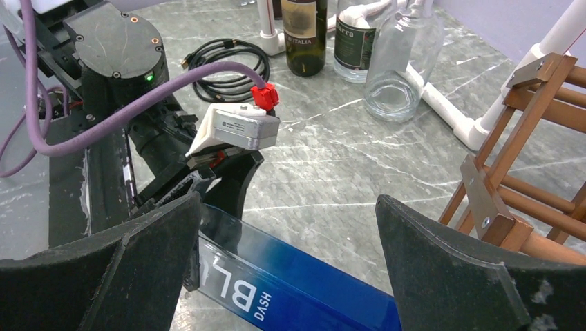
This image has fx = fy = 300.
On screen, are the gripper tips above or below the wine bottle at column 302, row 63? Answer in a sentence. The gripper tips appear below the wine bottle at column 302, row 63 in the 2D image.
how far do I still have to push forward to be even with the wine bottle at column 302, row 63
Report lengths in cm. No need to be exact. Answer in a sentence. To be level with the wine bottle at column 302, row 63, the gripper must still advance 40 cm.
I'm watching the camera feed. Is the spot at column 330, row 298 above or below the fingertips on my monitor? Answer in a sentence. The spot at column 330, row 298 appears below the fingertips in the image.
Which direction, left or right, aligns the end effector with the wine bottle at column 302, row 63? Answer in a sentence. Aligning the TCP with the wine bottle at column 302, row 63 requires a shift to the right.
